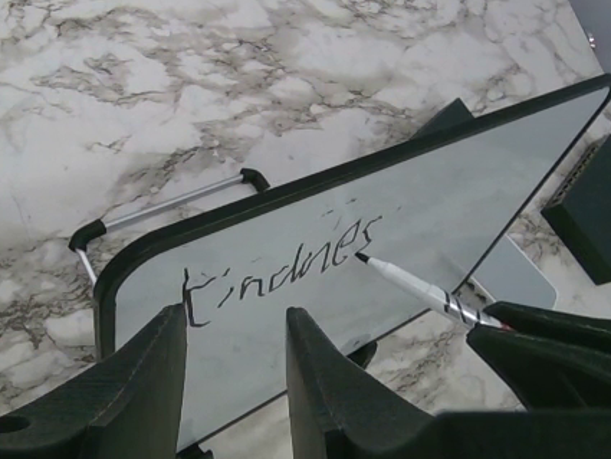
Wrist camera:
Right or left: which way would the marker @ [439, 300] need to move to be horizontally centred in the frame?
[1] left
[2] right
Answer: [1] left
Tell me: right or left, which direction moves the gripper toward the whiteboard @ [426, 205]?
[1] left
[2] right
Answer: [2] right
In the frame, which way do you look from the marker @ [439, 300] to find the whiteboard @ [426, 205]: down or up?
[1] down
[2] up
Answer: [2] up
